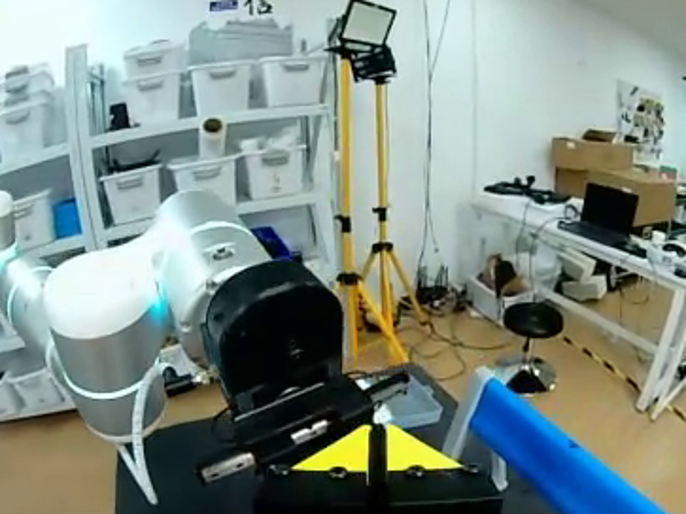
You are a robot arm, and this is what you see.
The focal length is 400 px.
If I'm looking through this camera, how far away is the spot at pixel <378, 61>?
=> 1813 millimetres.
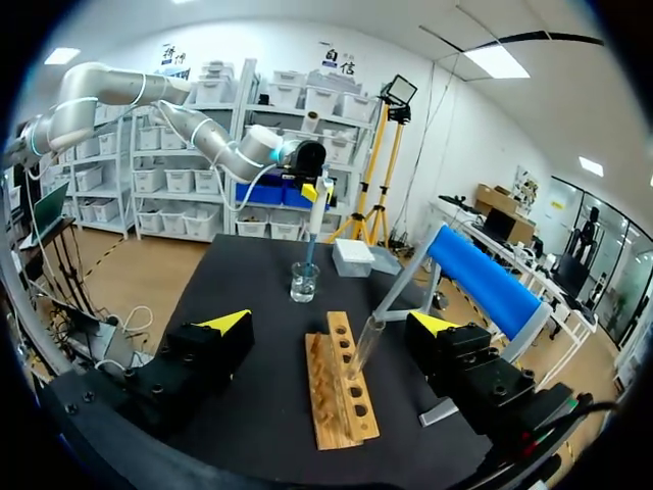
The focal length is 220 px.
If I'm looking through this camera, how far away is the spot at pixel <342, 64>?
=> 1777 millimetres.
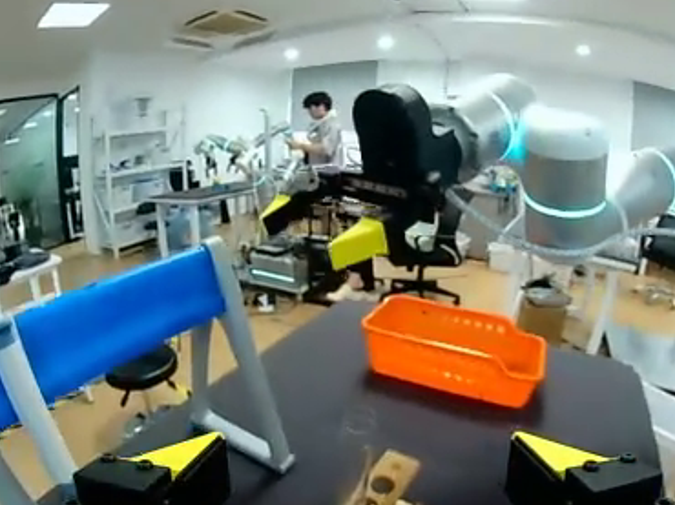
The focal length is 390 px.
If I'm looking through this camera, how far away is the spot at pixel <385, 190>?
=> 332 millimetres.
